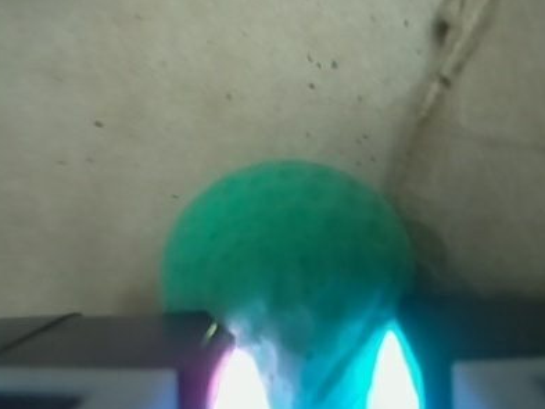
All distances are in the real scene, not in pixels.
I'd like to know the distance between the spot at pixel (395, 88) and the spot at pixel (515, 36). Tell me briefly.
Approximately 20 mm.

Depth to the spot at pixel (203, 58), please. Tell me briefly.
Estimated at 75 mm.

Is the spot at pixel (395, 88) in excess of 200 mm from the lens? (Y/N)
N

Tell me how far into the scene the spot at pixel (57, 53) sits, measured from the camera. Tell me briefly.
It's about 77 mm away.

